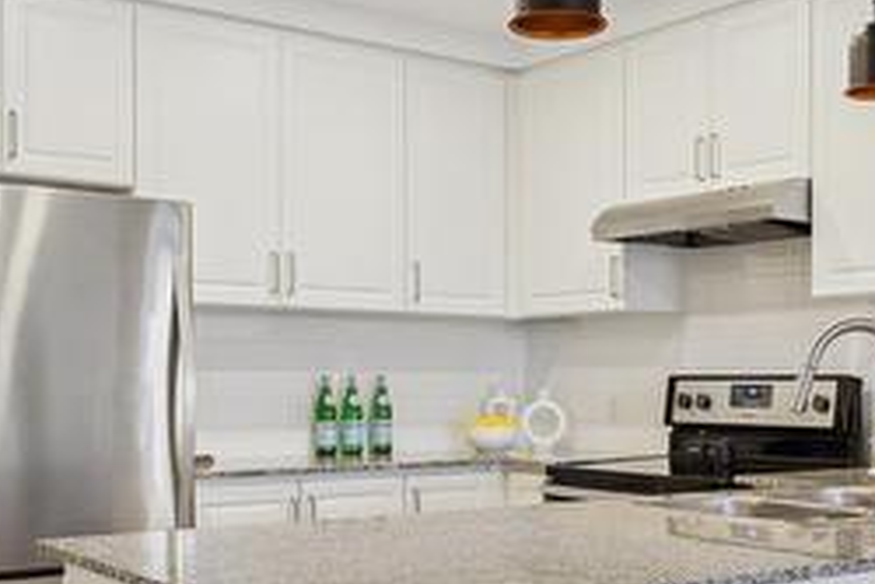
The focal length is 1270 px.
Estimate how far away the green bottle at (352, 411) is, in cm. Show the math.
Endpoints: (352, 374), (352, 460)
Real span ≈ 30.7 cm
Span in pixels = 460 - 374 = 86 px
Distance = focal length * real span / span in pixels = 1270 * 30.7 / 86 = 453.4 cm
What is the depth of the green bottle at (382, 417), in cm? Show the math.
Endpoints: (381, 374), (381, 461)
Real span ≈ 31.6 cm
Span in pixels = 461 - 374 = 87 px
Distance = focal length * real span / span in pixels = 1270 * 31.6 / 87 = 461.3 cm
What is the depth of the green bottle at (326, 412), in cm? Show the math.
Endpoints: (325, 373), (324, 463)
Real span ≈ 31.4 cm
Span in pixels = sqrt((325 - 324)^2 + (463 - 373)^2) = 90 px
Distance = focal length * real span / span in pixels = 1270 * 31.4 / 90 = 443.1 cm
